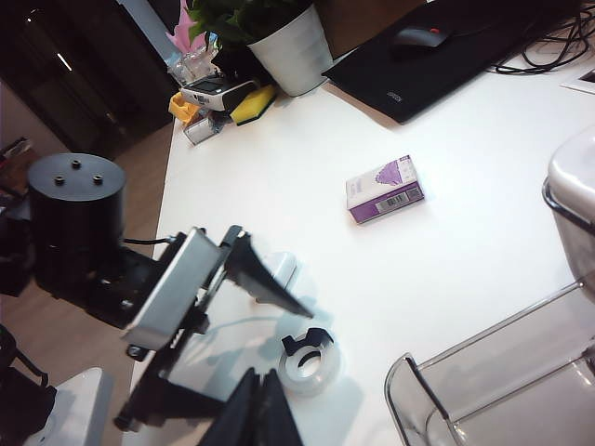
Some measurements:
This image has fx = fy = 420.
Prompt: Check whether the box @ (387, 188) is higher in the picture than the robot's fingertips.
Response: Yes

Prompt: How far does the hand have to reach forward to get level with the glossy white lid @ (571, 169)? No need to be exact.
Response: Approx. 6 centimeters

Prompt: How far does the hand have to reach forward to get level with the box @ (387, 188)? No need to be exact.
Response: Approx. 31 centimeters

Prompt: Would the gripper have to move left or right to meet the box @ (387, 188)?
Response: Right

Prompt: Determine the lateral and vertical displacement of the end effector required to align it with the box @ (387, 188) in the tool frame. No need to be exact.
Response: Right by 9 centimeters and down by 11 centimeters

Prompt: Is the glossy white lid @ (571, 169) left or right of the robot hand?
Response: Right

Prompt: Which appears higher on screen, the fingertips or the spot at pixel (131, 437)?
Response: The fingertips

